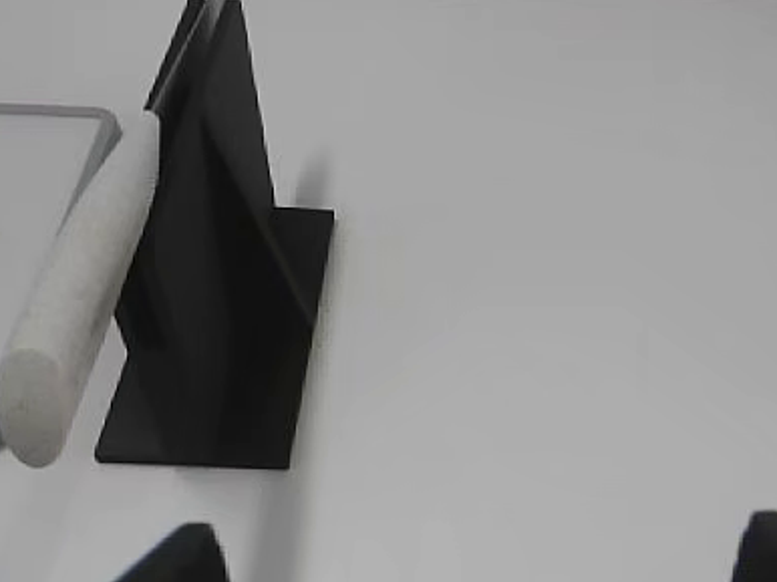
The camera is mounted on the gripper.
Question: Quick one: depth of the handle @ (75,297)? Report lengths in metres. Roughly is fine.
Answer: I'd estimate 0.26 metres.

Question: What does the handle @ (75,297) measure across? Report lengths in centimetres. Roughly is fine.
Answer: About 2 centimetres.

